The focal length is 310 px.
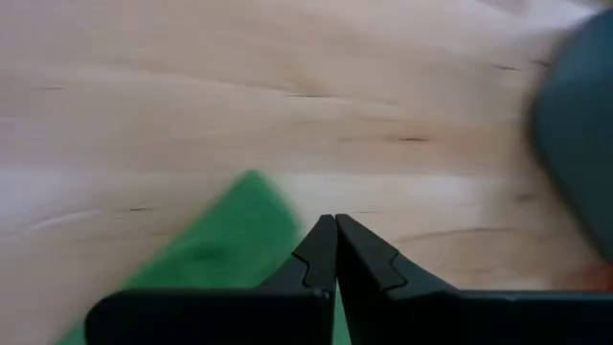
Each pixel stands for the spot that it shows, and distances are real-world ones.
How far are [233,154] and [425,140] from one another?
0.443 feet

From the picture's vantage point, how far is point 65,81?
130mm

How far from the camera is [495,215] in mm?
254

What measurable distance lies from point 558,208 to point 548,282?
7.1 cm

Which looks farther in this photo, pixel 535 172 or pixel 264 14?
pixel 535 172

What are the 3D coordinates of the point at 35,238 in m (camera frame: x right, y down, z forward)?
(-0.114, 0.026, 0.128)

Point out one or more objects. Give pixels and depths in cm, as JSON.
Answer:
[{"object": "green strip", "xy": [220, 249], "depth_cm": 15.7}]

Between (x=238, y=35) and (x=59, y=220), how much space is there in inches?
4.69

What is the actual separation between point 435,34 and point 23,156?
0.245m

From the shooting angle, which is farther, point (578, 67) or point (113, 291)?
point (578, 67)

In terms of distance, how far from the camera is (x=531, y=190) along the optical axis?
273mm

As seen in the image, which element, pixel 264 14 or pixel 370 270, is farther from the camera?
pixel 264 14

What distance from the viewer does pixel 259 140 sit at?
167mm

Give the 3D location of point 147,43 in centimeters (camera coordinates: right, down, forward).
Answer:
(-7.4, -6.1, 14.3)

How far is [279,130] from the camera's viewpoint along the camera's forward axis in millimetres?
172

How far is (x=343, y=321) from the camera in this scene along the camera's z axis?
0.625ft

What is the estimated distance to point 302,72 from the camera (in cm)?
17.6

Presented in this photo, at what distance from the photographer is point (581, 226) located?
0.302m
